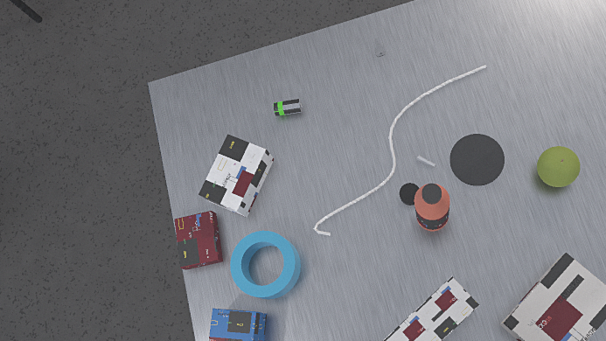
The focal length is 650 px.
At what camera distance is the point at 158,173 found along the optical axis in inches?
89.85

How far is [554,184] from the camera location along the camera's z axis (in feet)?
3.487

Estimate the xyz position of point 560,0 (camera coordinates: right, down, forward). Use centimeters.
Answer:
(48.2, -31.8, 118.5)

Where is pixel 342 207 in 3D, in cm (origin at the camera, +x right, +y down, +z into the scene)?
(7.1, 6.7, 115.9)

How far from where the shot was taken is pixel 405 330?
0.889m

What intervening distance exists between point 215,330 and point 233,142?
1.084ft

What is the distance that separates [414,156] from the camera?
1163 millimetres

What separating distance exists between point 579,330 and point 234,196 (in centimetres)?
60.4

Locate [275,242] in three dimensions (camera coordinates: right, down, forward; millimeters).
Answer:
(-47, 125, 1123)

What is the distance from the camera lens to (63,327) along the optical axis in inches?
86.70

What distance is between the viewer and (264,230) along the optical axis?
1.183 meters

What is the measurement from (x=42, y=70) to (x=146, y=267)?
0.886 meters

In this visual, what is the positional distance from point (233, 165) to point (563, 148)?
569 millimetres

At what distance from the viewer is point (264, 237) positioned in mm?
1129

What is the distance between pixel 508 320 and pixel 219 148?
24.01 inches

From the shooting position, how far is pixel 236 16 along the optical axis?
2.387m

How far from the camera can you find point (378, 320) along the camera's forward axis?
1.100m

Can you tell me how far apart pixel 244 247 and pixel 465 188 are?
40.3 cm
